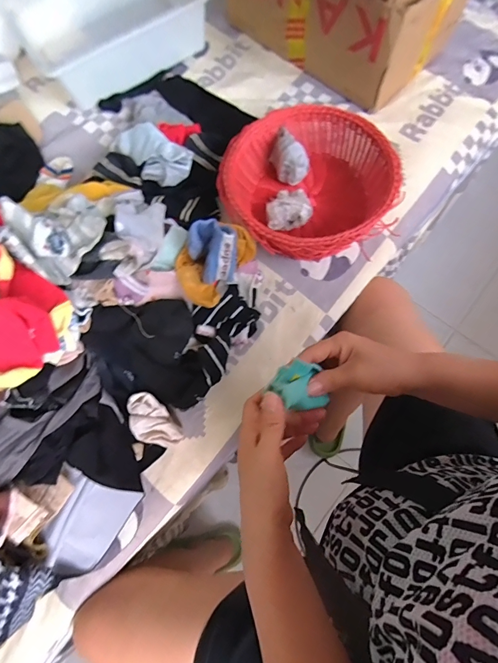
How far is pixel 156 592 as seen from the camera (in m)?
0.51

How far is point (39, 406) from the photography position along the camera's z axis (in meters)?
0.46

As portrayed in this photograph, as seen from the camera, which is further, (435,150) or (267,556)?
(435,150)

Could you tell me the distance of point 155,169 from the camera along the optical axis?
2.064ft

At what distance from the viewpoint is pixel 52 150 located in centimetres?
71.9

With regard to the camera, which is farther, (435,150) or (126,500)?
(435,150)

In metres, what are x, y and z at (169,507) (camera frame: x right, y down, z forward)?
(-0.119, 0.261, 0.552)

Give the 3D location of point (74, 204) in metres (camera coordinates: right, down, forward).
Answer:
(-0.252, -0.184, 0.536)

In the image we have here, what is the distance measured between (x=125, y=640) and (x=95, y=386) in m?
0.33

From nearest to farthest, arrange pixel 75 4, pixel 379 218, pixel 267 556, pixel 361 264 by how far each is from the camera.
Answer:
1. pixel 267 556
2. pixel 379 218
3. pixel 361 264
4. pixel 75 4

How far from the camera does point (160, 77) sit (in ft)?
2.54

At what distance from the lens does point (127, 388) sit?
547 millimetres

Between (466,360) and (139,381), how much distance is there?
0.42 metres

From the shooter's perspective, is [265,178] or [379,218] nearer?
[379,218]

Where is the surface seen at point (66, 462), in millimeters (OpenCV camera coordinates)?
(-246, 176, 500)

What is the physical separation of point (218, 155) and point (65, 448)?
0.56 meters

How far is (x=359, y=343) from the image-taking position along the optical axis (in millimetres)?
388

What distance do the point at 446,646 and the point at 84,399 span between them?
0.44m

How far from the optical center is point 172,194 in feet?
2.09

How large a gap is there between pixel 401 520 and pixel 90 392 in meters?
0.40

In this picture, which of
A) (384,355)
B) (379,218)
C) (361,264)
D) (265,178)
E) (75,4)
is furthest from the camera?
(75,4)

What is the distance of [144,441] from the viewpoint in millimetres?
530

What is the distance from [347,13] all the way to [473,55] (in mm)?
366
